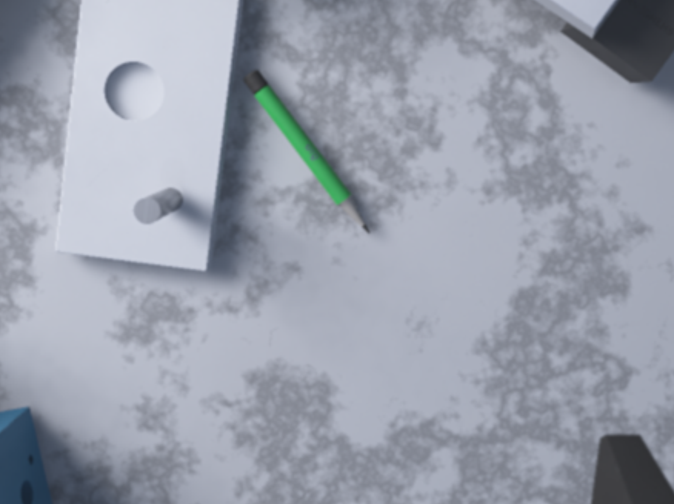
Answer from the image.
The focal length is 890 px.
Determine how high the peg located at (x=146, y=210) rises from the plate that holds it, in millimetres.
about 46 millimetres

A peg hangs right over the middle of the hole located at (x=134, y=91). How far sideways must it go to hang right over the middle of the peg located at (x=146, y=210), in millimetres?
about 54 millimetres

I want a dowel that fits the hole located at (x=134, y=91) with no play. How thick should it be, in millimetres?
about 28 millimetres

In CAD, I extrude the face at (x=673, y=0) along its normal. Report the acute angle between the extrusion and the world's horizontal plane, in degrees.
about 90 deg

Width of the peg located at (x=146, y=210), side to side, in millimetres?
about 12 millimetres

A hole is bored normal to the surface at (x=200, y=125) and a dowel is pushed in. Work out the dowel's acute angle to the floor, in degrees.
about 90 deg

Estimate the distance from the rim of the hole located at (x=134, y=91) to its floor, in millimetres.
about 5 millimetres

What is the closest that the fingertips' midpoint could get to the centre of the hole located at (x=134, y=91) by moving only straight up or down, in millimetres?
about 111 millimetres

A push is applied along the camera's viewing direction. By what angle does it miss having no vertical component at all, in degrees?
about 80 deg

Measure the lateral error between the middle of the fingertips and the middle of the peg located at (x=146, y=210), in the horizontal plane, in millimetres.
about 87 millimetres

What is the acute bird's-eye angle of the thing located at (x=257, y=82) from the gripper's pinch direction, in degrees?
about 54 deg

